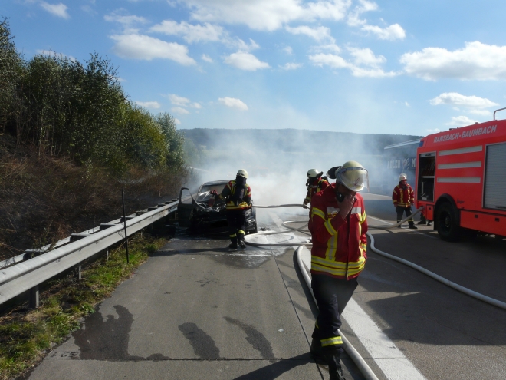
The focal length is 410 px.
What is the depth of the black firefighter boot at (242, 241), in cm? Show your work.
Edge pixels: (240, 232), (242, 248)
Actual span ≈ 34.4 cm
Apparent span = sqrt((242 - 240)^2 + (248 - 232)^2) = 16 px
Depth = focal length * actual span / apparent span = 410 * 34.4 / 16 = 881.5 cm
